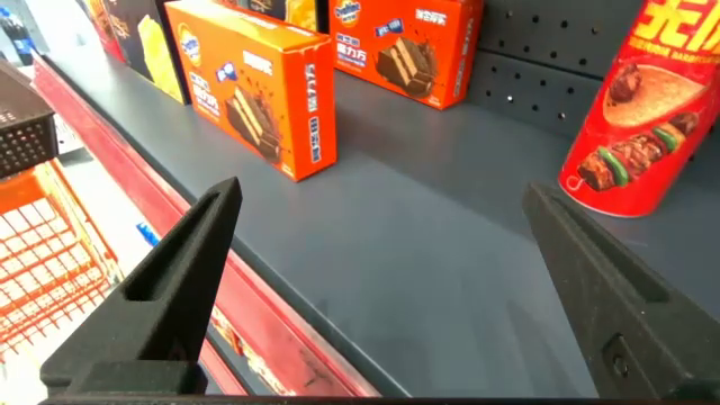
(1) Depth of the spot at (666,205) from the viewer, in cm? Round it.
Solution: Around 30 cm.
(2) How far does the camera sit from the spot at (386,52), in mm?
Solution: Close to 401 mm.
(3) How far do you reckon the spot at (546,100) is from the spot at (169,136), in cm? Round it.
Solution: Approximately 36 cm.
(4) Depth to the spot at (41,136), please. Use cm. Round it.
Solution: Roughly 51 cm.
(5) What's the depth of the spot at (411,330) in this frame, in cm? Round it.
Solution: 20 cm or so.
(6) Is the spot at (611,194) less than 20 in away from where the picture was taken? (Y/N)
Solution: Y
